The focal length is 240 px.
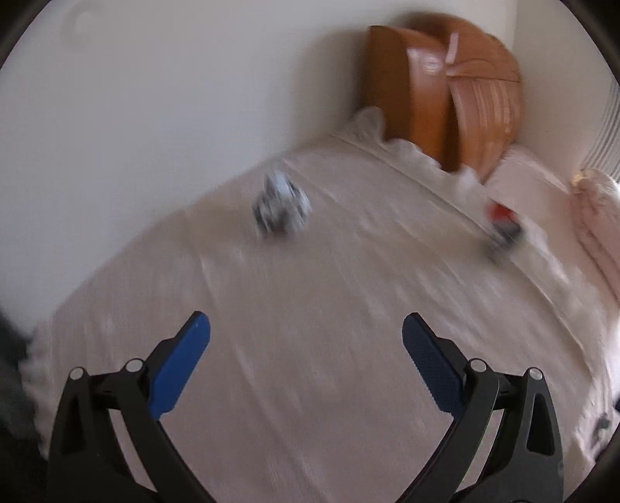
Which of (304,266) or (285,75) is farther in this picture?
(285,75)

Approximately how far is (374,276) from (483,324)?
11.6 centimetres

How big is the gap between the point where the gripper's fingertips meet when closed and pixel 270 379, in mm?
70

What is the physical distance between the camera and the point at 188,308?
0.19 metres

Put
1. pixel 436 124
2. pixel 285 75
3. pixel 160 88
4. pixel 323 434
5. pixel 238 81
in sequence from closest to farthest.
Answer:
1. pixel 323 434
2. pixel 160 88
3. pixel 238 81
4. pixel 285 75
5. pixel 436 124

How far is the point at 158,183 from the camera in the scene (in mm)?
243

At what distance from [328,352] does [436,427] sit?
0.358 ft

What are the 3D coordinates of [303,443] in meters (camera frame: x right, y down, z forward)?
(-0.001, 0.135, 0.127)

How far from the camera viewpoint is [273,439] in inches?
5.08

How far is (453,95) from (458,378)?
45.2 cm

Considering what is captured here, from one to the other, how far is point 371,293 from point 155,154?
27.1 centimetres

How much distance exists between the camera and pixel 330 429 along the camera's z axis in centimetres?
13.2

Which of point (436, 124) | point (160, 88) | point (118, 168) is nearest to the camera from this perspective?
point (160, 88)

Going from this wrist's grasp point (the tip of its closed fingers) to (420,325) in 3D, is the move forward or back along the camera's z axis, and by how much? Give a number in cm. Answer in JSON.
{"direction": "back", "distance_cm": 3.9}

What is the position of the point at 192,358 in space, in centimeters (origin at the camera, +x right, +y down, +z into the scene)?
(-4.8, 4.5, 8.5)

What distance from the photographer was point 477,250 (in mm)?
204

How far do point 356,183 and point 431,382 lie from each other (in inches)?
9.31

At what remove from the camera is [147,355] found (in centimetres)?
16.6

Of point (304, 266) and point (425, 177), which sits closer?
point (304, 266)

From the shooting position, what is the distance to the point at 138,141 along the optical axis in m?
0.20

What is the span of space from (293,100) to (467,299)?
317 mm

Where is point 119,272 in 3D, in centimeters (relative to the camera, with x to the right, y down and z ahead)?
(-22.4, 2.6, 22.4)

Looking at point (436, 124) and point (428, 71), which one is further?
point (436, 124)

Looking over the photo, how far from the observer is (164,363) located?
66mm

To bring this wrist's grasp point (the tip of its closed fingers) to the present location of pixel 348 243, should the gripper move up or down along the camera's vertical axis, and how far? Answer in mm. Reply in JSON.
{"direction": "up", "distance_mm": 42}

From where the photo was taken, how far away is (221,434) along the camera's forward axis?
13.0 centimetres

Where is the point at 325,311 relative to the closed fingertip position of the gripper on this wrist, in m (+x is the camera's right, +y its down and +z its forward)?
(0.016, 0.013, 0.054)
